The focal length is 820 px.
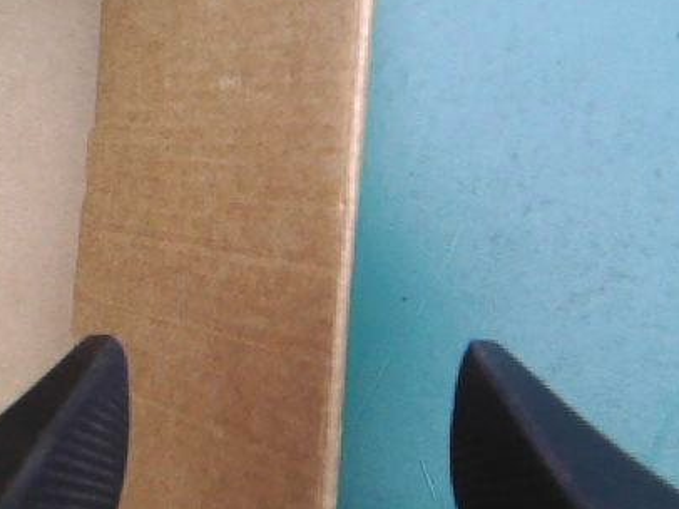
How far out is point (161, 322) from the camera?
194mm

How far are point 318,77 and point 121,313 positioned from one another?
0.086m

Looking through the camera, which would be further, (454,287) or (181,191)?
(454,287)

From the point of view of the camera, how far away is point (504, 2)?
0.262m

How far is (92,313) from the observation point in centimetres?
21.6

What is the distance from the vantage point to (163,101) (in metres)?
0.195

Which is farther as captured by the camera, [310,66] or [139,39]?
[139,39]

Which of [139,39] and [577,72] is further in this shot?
[577,72]

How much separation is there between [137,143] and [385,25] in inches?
3.98

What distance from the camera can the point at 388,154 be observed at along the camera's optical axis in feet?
0.877

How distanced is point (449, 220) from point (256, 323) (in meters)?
0.113

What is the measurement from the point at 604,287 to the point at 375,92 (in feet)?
0.309

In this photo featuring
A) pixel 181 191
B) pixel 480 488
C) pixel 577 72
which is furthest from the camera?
pixel 577 72

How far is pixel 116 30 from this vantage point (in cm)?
21.1

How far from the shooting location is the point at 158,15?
19.7cm

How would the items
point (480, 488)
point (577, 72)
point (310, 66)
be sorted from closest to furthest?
point (480, 488) → point (310, 66) → point (577, 72)

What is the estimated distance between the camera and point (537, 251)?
268 mm

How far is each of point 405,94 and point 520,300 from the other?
75 mm

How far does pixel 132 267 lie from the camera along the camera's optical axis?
0.666 ft

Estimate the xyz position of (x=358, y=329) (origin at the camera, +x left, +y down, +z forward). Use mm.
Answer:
(-6, 24, 271)

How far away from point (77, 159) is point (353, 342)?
10.9cm

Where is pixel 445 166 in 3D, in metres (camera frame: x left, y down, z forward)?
(-0.034, -0.028, 0.267)

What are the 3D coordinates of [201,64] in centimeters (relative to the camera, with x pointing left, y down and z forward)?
(3.1, -4.3, 18.4)
